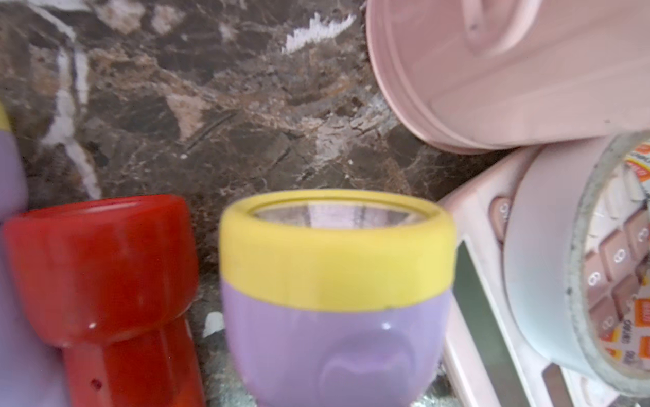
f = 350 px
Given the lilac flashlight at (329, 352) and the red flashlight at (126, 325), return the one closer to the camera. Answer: lilac flashlight
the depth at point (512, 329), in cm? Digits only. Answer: 12.4
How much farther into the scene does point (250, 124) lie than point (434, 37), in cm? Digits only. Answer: 3.5
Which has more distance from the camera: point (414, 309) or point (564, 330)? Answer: point (564, 330)
